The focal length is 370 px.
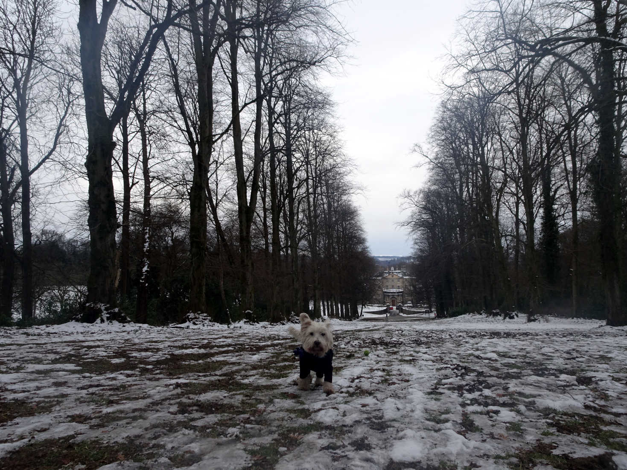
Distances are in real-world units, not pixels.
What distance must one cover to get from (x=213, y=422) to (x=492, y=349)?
636 centimetres

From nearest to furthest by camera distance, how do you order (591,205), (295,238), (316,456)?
(316,456)
(591,205)
(295,238)

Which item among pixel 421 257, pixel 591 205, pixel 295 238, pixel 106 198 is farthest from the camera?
pixel 421 257

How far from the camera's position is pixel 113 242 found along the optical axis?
10.7 meters

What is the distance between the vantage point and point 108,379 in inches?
170

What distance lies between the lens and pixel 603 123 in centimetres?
751

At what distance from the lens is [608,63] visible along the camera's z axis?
24.2ft

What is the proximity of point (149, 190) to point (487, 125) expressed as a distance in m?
20.4

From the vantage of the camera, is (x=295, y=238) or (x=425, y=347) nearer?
(x=425, y=347)

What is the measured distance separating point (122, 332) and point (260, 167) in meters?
14.4

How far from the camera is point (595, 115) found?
8.15 meters

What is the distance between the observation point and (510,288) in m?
27.1

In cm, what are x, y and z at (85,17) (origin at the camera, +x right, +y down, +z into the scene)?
(-656, -626, 1058)

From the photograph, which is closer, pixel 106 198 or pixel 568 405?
pixel 568 405

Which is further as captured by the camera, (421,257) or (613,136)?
(421,257)

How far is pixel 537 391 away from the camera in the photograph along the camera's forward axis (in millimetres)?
3846

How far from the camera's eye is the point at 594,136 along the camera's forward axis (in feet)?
21.7

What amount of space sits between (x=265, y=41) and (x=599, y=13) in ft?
32.9

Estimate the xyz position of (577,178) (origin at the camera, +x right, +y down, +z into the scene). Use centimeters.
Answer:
(733, -158, 1024)

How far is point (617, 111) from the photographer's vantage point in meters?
8.18

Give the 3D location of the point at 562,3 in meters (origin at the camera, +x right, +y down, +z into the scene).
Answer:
(4.92, -4.58, 7.28)

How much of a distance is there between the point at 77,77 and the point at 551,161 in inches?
486

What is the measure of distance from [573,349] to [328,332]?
5.81 m
